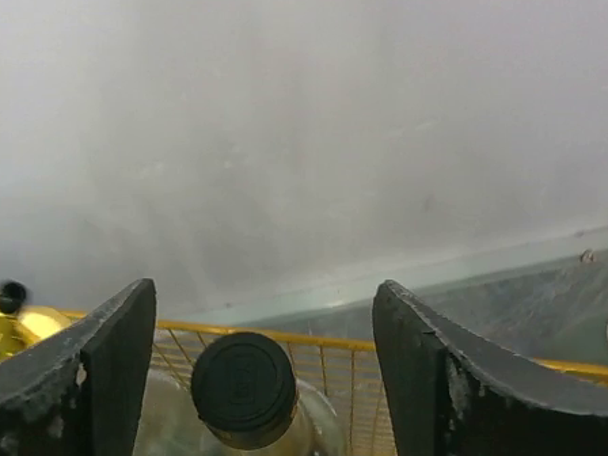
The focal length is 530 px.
Prompt: How far are pixel column 315, row 263 and the black-capped bottle seen at column 243, row 386 from each other? Give it in m. Return JSON.
Response: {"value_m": 0.334}

Prompt: Depth estimate for the black-capped bottle seen at column 243, row 386, please. Give it in m. Return JSON.
Response: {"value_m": 0.155}

Prompt: Who is nearer to the camera, pixel column 197, row 225 or pixel column 559, row 253? Return JSON.
Response: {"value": "pixel column 197, row 225"}

